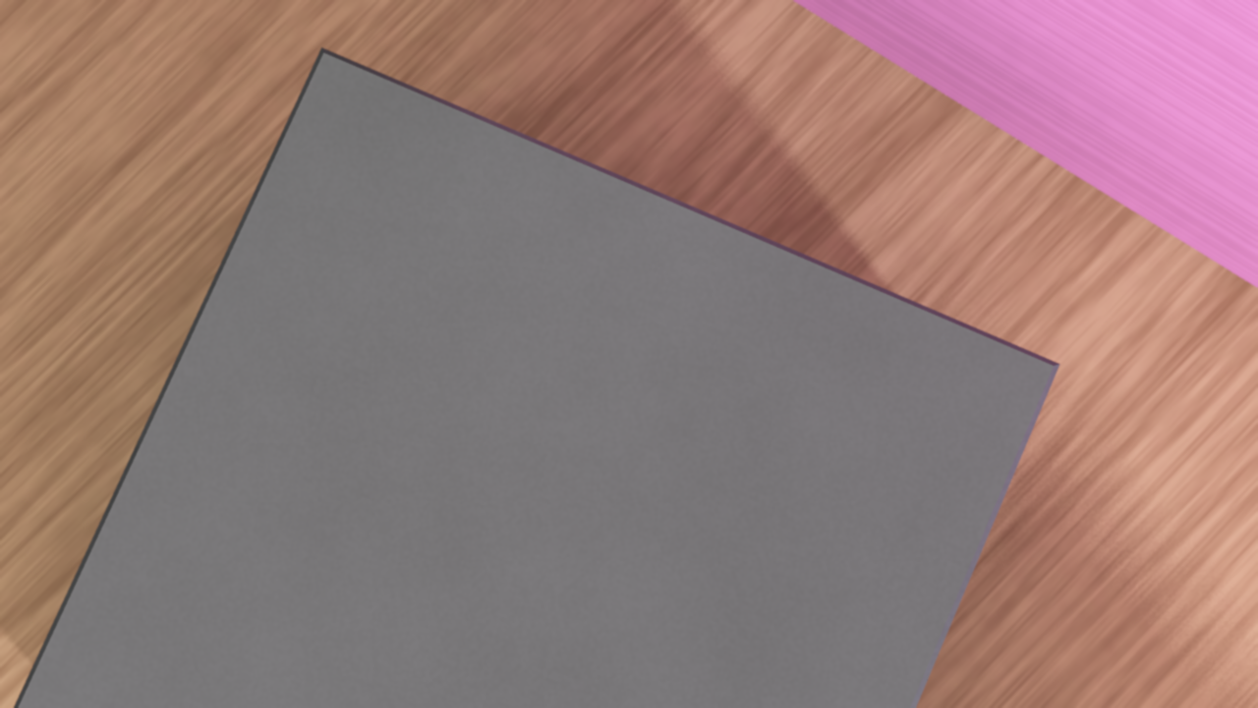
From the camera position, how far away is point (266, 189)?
0.421 metres

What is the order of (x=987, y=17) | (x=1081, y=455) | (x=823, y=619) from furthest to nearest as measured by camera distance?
(x=1081, y=455)
(x=987, y=17)
(x=823, y=619)

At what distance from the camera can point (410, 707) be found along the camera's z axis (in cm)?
41.0

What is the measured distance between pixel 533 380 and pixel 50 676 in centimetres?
7.8

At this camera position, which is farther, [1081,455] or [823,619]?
[1081,455]

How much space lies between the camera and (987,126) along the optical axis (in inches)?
19.65

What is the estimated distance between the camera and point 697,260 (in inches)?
16.53

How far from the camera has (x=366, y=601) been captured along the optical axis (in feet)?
1.352

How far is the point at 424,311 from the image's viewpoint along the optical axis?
0.419 metres

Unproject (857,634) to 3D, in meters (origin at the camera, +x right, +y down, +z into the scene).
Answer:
(0.032, 0.039, 0.412)

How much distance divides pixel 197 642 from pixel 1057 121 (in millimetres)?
163

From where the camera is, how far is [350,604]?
0.412 m

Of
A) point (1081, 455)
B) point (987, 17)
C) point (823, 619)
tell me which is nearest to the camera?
point (823, 619)

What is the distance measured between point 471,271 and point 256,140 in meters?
0.092

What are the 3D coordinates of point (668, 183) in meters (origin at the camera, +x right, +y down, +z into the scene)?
(0.007, -0.028, 0.498)

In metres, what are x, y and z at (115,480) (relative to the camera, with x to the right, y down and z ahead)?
(-0.084, 0.021, 0.490)

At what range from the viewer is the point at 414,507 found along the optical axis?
0.414 m

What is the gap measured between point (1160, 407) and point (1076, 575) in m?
0.031

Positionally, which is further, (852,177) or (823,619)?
(852,177)

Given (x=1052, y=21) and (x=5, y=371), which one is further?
(x=5, y=371)

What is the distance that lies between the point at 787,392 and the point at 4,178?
0.505 ft

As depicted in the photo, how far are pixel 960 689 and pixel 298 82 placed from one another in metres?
0.149

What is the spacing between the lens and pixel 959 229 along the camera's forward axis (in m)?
0.496
